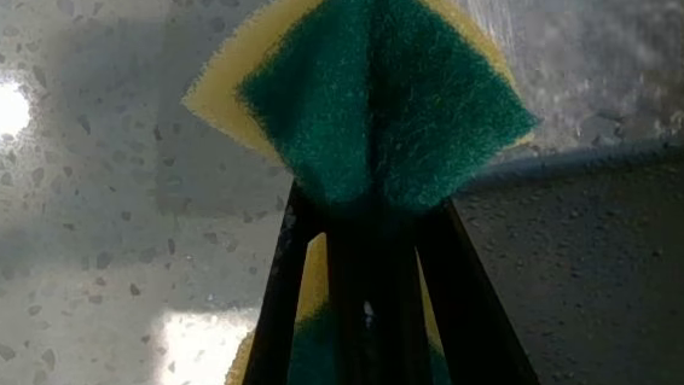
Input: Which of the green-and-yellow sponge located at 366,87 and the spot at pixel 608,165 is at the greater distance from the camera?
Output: Farther: the spot at pixel 608,165
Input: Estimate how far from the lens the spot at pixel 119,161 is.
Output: Around 17.9 cm.
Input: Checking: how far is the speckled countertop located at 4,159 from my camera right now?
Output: Close to 17.2 cm.
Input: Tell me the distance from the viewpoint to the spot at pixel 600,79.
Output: The spot at pixel 600,79 sits about 45.3 cm away.
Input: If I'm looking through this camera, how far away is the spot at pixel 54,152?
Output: 17.4 cm or so.
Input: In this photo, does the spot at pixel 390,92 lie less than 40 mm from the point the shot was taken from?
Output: No
